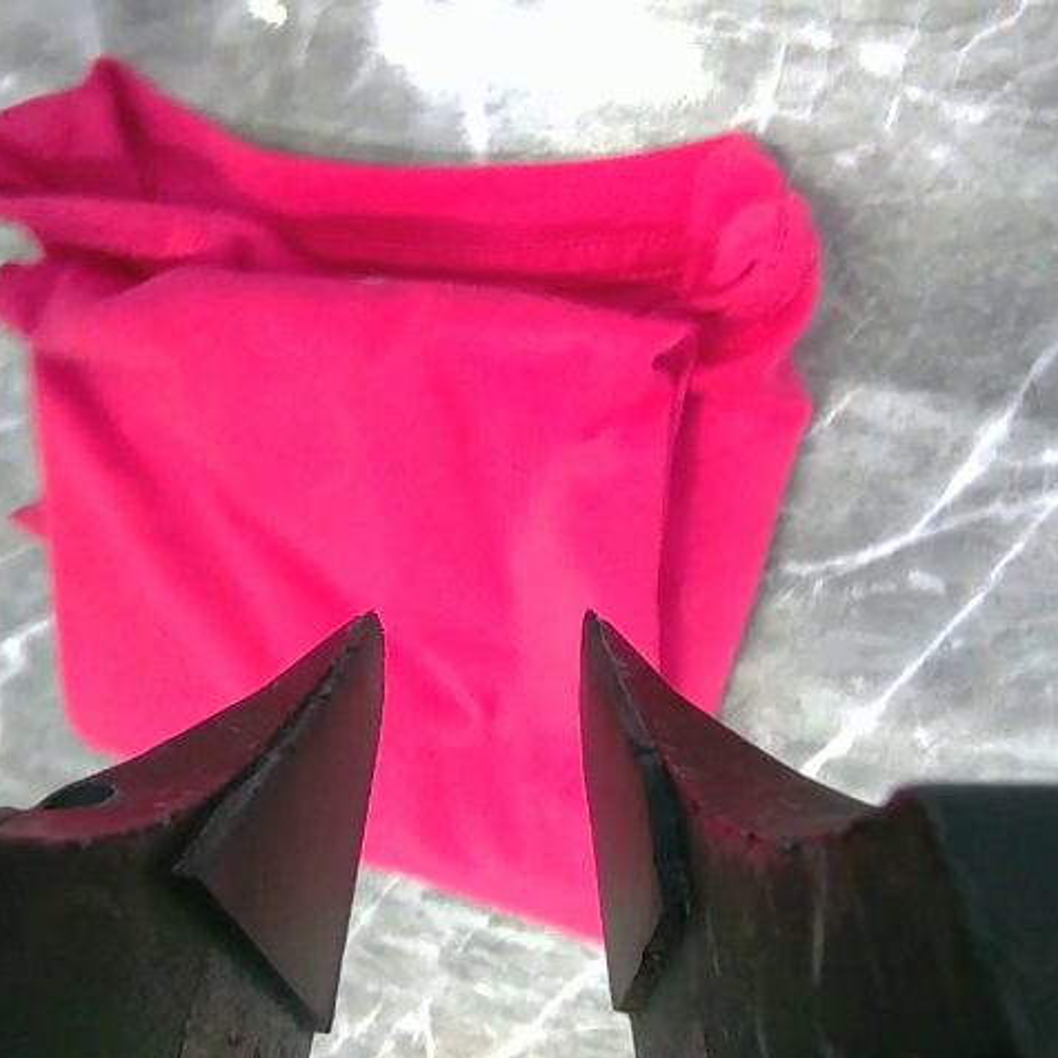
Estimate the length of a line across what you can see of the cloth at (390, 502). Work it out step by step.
Actual size ≈ 20.8 cm
Endpoints: (41, 461), (765, 548)
Size in pixels = √((765 - 41)² + (548 - 461)²) = 729 px
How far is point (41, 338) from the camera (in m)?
0.224
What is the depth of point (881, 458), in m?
0.203
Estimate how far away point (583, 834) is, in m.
0.271
